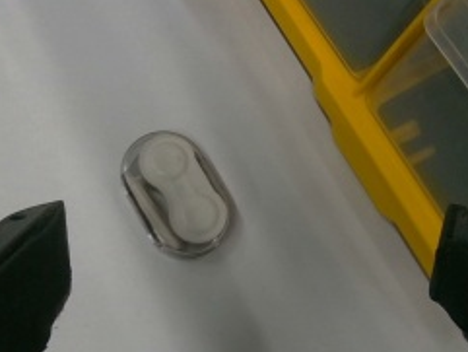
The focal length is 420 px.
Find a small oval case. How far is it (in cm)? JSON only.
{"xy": [177, 193], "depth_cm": 20.1}
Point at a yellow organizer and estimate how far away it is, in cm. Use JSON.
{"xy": [379, 176], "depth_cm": 21.0}
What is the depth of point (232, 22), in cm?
24.9
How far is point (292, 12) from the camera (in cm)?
22.7
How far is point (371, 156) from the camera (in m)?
0.209
